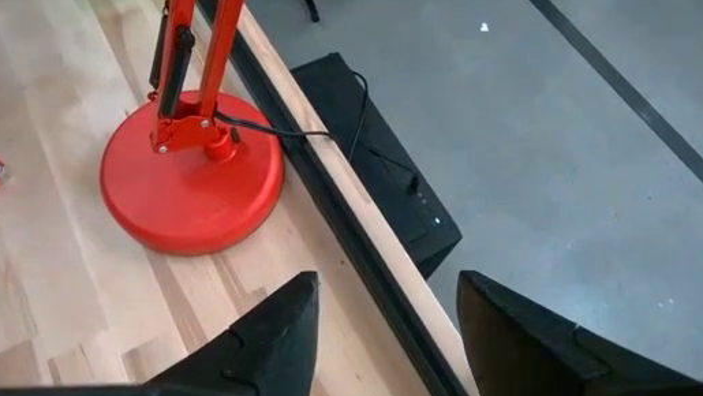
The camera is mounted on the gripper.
**Question:** how much deeper in the frame is the spot at x=438, y=79 than the spot at x=602, y=310
Use centimetres. Leave out the unit.
**Answer:** 31

**Question:** how much deeper in the frame is the spot at x=587, y=183 than the spot at x=486, y=318
Use centimetres. Leave out the unit.
**Answer:** 130

**Question:** Is the spot at x=617, y=168 at less than 200 centimeters from the camera?
**Answer:** yep

**Question:** Has the spot at x=423, y=122 got more than 300 centimeters of space between it and the camera?
**Answer:** nope

**Question:** please estimate depth for the spot at x=568, y=63
Use centimetres. Leave out the unit.
**Answer:** 159

**Question:** From the spot at x=568, y=63, how far is the spot at x=617, y=168? Use centimetres. Leave out the unit.
**Answer:** 43

